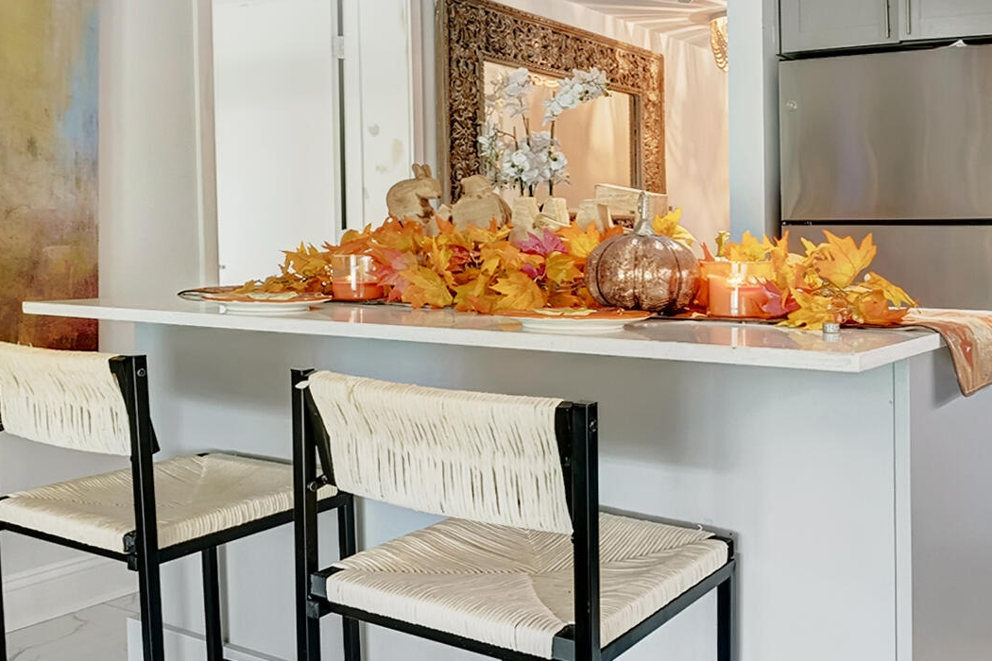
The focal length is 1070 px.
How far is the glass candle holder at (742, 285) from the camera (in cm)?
170.1
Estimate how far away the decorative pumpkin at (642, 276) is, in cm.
172.7
